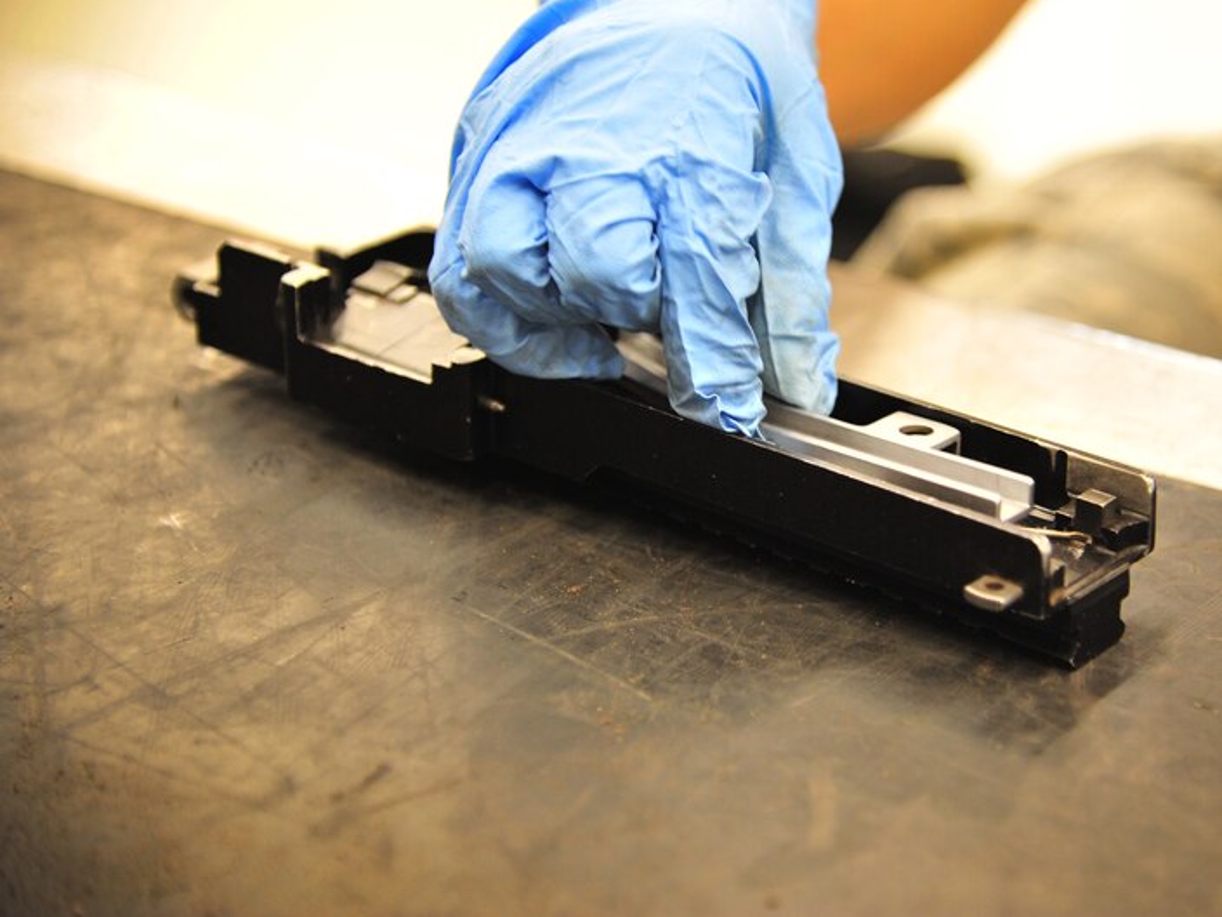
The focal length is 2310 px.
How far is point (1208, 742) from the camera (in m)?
0.563
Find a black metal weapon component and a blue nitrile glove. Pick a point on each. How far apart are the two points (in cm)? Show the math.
Black metal weapon component: pixel (766, 495), depth: about 61.4 cm
Blue nitrile glove: pixel (653, 171), depth: about 60.5 cm
Offset across the image: about 9.0 cm
Depth offset = 61.4 - 60.5 = 0.9 cm
Distance = sqrt(offset across the image^2 + depth offset^2) = sqrt(9.0^2 + 0.9^2) = 9.0 cm
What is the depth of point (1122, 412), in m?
0.751
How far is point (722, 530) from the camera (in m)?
0.641
